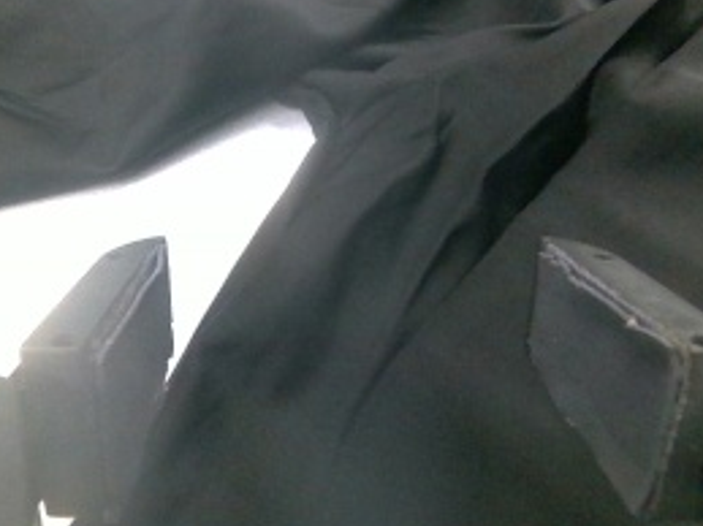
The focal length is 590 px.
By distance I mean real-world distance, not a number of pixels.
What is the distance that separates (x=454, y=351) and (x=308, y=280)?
0.127ft

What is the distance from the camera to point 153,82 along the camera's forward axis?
18.2cm

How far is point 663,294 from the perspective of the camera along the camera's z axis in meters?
0.082

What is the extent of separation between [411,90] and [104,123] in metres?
0.096

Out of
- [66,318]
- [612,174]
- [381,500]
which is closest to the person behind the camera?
[66,318]

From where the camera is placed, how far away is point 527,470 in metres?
0.128

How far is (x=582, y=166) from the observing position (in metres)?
0.162

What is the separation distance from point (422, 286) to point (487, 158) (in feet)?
0.122

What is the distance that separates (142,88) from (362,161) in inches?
3.10

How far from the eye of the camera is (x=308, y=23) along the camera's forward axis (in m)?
0.183

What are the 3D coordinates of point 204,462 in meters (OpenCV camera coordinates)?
(-0.032, 0.043, 0.127)

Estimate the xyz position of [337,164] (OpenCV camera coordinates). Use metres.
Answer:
(-0.004, -0.028, 0.164)

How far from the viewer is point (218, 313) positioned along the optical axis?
0.144 metres

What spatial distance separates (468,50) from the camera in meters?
0.164

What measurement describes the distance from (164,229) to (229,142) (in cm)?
3.5

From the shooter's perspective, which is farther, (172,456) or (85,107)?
(85,107)

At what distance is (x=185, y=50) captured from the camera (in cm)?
18.2

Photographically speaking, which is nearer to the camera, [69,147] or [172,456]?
[172,456]

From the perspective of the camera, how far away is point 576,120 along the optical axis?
15.9 cm

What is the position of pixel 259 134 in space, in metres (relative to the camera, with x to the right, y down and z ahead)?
(-0.028, -0.039, 0.177)

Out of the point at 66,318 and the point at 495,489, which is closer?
the point at 66,318

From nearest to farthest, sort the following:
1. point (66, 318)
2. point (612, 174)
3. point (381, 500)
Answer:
point (66, 318), point (381, 500), point (612, 174)
